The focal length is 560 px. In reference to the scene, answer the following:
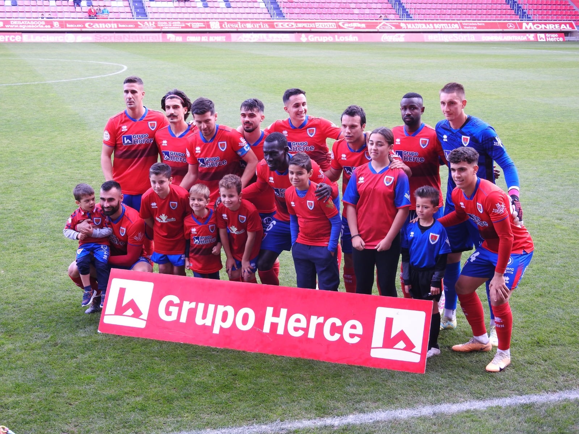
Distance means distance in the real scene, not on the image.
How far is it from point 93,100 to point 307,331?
13.5m

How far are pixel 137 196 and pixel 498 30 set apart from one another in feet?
127

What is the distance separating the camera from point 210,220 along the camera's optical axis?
5.21 metres

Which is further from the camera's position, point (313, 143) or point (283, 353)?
point (313, 143)

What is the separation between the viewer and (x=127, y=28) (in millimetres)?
34781

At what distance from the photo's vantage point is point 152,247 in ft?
19.3

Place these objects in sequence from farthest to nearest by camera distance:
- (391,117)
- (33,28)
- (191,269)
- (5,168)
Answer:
(33,28) → (391,117) → (5,168) → (191,269)

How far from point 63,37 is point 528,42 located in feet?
97.9

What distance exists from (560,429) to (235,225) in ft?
10.0

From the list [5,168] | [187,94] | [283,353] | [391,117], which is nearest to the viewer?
[283,353]

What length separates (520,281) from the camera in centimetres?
601

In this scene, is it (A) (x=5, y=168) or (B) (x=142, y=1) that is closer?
(A) (x=5, y=168)

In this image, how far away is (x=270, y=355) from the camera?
4.67 m

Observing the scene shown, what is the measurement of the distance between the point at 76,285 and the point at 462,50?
2905cm

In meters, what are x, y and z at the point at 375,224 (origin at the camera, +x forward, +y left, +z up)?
(4.62, -0.70, -0.06)

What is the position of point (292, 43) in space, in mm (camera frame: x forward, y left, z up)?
(35156, -170, 10863)

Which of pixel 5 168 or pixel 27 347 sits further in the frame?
pixel 5 168

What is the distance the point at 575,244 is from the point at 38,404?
613 cm

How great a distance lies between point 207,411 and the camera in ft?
12.8

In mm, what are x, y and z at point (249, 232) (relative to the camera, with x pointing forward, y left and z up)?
(5191, 370, -146)

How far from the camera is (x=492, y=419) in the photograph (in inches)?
149

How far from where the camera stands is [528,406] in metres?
3.91

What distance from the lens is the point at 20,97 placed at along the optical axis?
52.5ft
